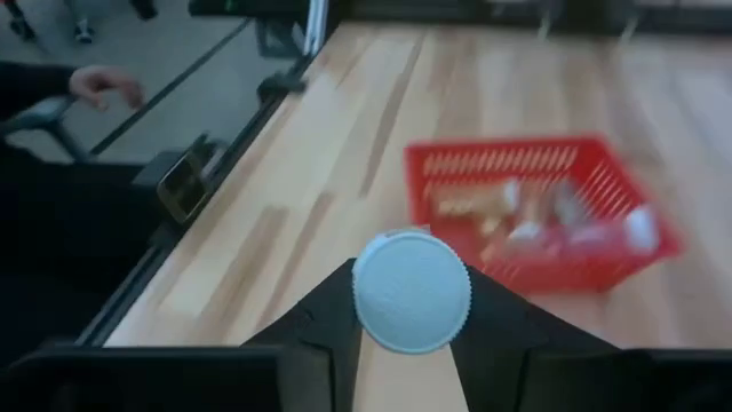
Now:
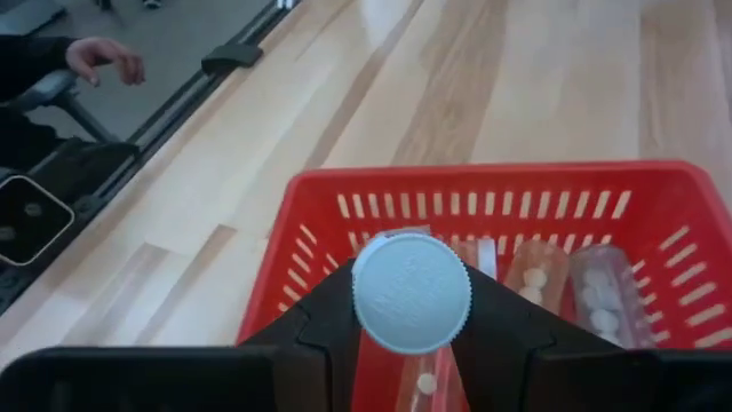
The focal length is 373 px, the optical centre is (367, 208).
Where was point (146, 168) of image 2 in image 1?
[243, 161]
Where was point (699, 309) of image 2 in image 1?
[610, 198]
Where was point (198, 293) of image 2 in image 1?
[322, 231]
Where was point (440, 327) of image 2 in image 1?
moved
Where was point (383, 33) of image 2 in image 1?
[396, 73]
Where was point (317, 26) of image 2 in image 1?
[343, 66]
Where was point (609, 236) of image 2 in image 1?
[565, 177]
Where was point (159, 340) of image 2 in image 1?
[305, 258]
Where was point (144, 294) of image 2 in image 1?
[281, 235]
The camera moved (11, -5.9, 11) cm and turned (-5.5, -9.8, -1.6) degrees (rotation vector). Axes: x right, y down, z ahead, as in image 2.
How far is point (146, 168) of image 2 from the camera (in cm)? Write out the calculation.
Match in image 1: (243, 161)
Lens distortion: small
Without the rotation = (243, 161) rotated by (5.5, 9.8, 1.6) degrees = (311, 124)
Parallax in x = 311 - 146 = 165 px
Pixels from centre = 311 - 367 = -56 px
Depth = (focal length * move right - pixels from centre * move ahead) / parallax = (373 * 11 - (-56) * 11) / 165 = (4103 - (-616)) / 165 = 4719 / 165 = 28.6 cm
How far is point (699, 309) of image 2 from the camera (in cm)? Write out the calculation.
Match in image 1: (610, 198)
Lens distortion: small
Without the rotation = (610, 198) rotated by (5.5, 9.8, 1.6) degrees = (716, 167)
Parallax in y = 167 - 309 = -142 px
Pixels from centre = 167 - 208 = -41 px
Depth = (focal length * move down - pixels from centre * move ahead) / parallax = (373 * (-5.9) - (-41) * 11) / (-142) = (-2200.7 - (-451)) / (-142) = -1749.7 / (-142) = 12.3 cm
